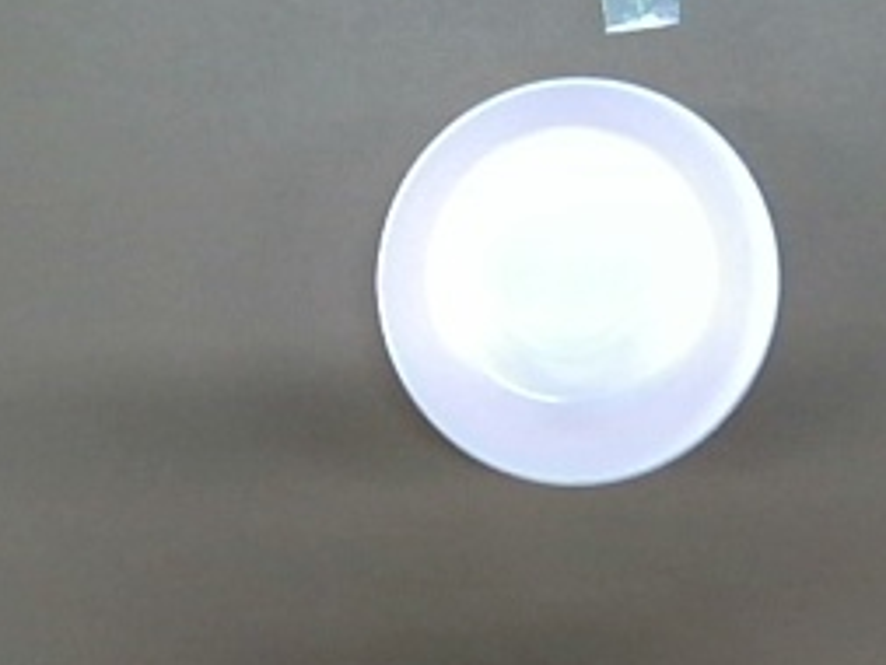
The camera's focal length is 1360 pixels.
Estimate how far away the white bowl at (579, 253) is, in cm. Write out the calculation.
Actual span: about 12.6 cm
Opposite edges: (577, 78), (577, 484)
Apparent span = 484 - 78 = 406 px
Distance from the camera = focal length * actual span / apparent span = 1360 * 12.6 / 406 = 42.2 cm
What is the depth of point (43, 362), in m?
0.453
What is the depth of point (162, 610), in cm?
47.7
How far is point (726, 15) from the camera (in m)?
0.424
